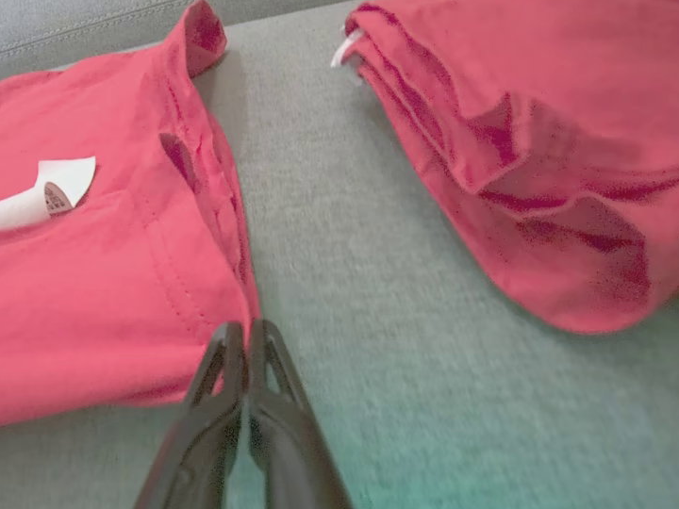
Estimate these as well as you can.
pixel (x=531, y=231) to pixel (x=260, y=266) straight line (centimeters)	7.4
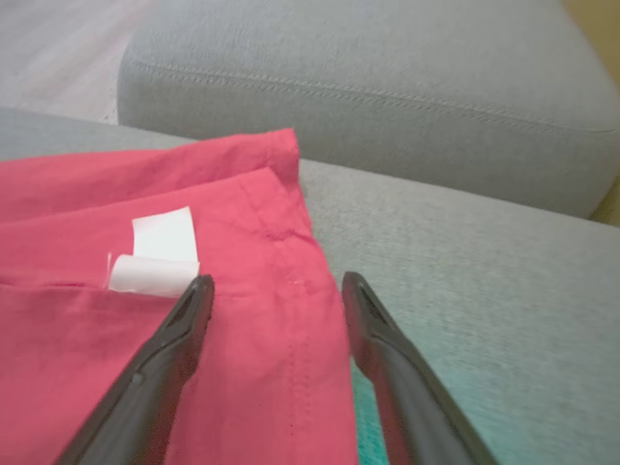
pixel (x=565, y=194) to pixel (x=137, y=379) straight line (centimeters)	40.0
